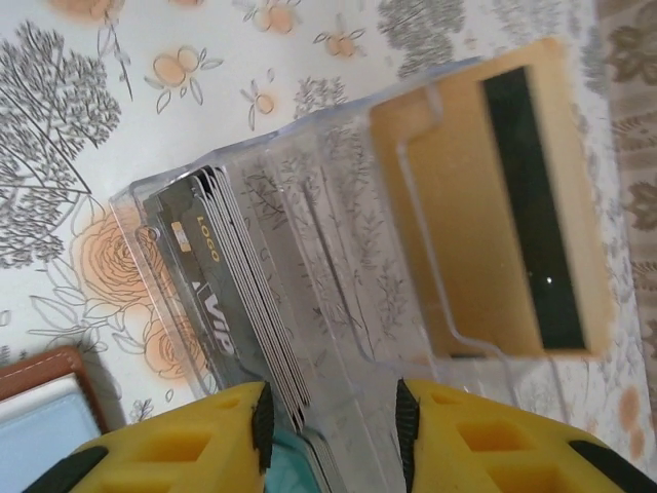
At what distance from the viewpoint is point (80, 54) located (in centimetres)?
14.9

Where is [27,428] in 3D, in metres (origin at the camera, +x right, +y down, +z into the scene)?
(-0.102, 0.061, 0.132)

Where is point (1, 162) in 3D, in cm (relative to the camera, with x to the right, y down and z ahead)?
(-11.5, -2.9, 13.8)

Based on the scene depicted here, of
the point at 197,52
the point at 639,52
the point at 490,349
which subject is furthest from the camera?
the point at 639,52

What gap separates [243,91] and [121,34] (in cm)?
5.2

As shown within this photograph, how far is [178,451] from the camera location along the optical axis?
0.237 feet

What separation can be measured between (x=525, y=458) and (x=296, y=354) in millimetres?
83

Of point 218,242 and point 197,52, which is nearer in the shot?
point 218,242

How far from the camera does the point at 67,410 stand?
13.7 cm

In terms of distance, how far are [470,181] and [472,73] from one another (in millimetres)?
29

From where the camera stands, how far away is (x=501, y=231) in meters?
0.116

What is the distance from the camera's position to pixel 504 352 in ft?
0.423

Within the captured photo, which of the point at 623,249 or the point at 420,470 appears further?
the point at 623,249

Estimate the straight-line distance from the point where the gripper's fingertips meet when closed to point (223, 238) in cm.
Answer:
5.6

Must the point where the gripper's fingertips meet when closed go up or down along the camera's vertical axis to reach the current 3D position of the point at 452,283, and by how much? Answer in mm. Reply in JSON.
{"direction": "up", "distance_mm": 23}

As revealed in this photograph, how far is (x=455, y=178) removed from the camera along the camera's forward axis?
11.7cm

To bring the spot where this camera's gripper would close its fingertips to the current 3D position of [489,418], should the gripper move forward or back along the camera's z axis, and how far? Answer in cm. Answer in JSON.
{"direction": "back", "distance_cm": 2.2}

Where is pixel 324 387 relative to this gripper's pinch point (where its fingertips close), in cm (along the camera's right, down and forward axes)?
(-0.3, 1.3, 4.4)

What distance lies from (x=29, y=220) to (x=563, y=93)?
0.571ft

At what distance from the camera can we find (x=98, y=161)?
0.153 metres

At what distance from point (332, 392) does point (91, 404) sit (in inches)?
3.46

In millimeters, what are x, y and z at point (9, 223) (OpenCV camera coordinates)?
(-113, -8, 139)

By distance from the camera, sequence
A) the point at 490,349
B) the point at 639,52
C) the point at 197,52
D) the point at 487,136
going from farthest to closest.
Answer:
1. the point at 639,52
2. the point at 197,52
3. the point at 490,349
4. the point at 487,136

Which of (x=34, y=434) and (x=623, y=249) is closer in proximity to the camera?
(x=34, y=434)

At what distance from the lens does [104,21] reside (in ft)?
0.502

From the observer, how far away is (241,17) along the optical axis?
0.181 metres

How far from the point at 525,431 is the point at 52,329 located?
156mm
